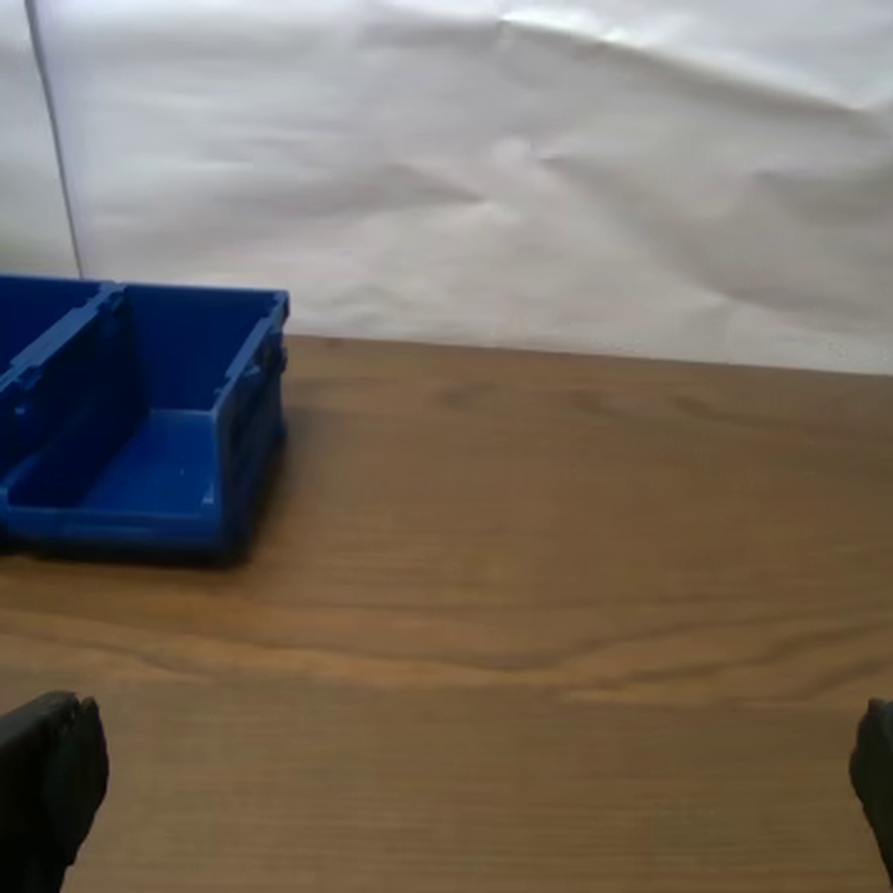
> Where is the tray at <23, 400> left-right relative to the gripper fingers, and how far?
Probably 21.1 cm to the left.
> How much approach distance remains between the fingertips and the tray at <23, 400>?
It's 25.0 cm.
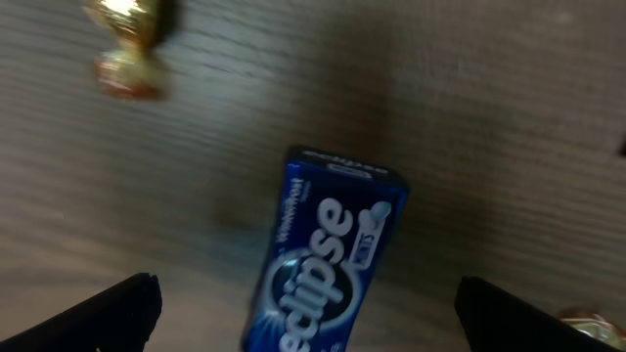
> Where is the flat blue rectangular mint pack at <328, 264> left-right relative to the gripper fingers, and how far?
Probably 0.5 cm to the right.
